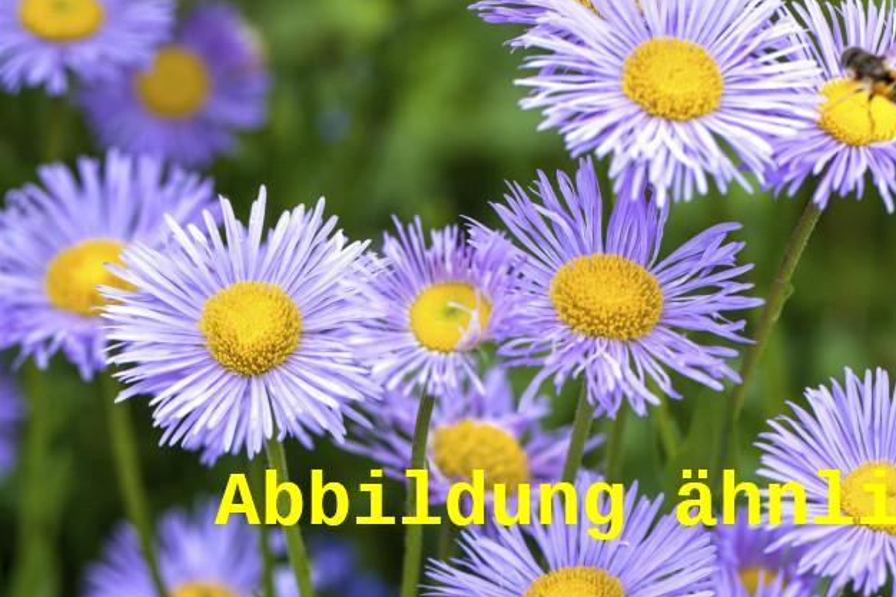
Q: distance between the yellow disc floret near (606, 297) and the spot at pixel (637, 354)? 1.0 cm
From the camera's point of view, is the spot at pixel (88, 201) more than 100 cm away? No
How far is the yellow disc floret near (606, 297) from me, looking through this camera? 50.3 cm
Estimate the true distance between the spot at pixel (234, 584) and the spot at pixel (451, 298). 28.6 cm
